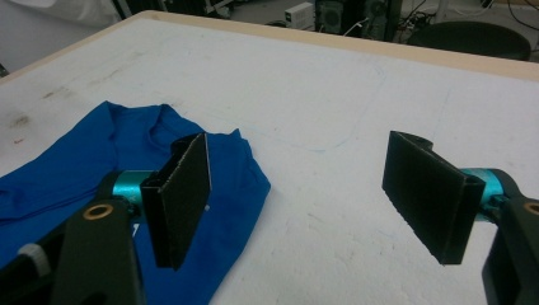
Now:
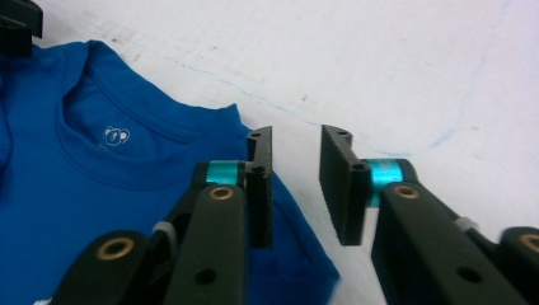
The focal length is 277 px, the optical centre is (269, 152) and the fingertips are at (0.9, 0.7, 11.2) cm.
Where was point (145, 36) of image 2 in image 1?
[190, 102]
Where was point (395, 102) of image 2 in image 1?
[320, 128]
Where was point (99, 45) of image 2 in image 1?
[166, 106]
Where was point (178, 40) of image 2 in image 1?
[208, 104]
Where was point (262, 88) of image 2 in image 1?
[254, 125]
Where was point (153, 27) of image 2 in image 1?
[193, 98]
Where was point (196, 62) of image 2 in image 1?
[218, 114]
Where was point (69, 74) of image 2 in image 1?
[150, 120]
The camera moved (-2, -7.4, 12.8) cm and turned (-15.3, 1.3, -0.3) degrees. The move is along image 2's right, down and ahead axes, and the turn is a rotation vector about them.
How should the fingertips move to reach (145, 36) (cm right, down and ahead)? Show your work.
Match in image 1: (190, 102)
Lens distortion: small
Without the rotation = (190, 102) rotated by (15.3, -1.3, 0.3) degrees = (176, 18)
Disparity in x = 176 - 145 = 31 px
Pixels from centre = 176 - 269 = -93 px
Depth = (focal length × move right - pixels from centre × move ahead) / disparity = (277 × (-2) - (-93) × 12.8) / 31 = (-554 - (-1190.4)) / 31 = 636.4 / 31 = 20.5 cm
Right of the camera = (x - centre x) × depth / focal length = (145 - 269) × 20.5 / 277 = -9.2 cm
Down from the camera = (y - centre y) × depth / focal length = (36 - 152) × 20.5 / 277 = -8.6 cm
From the fingertips = (right, down, depth) - fingertips = (-9.2, -8.6, 20.5) - (0.9, 0.7, 11.2) = (-10.1, -9.3, 9.3) cm
Would the fingertips close on that exact spot? no
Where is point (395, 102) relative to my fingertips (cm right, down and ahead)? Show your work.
Match in image 1: (320, 128)
Lens distortion: small
Without the rotation = (320, 128) rotated by (15.3, -1.3, 0.3) degrees = (317, 50)
Disparity in x = 317 - 395 = -78 px
Pixels from centre = 317 - 269 = 48 px
Depth = (focal length × move right - pixels from centre × move ahead) / disparity = (277 × (-2) - 48 × 12.8) / (-78) = (-554 - 614.4) / (-78) = -1168.4 / (-78) = 15.0 cm
Right of the camera = (x - centre x) × depth / focal length = (395 - 269) × 15.0 / 277 = 6.8 cm
Down from the camera = (y - centre y) × depth / focal length = (102 - 152) × 15.0 / 277 = -2.7 cm
From the fingertips = (right, down, depth) - fingertips = (6.8, -2.7, 15.0) - (0.9, 0.7, 11.2) = (5.9, -3.4, 3.8) cm
Would the fingertips close on that exact spot? no
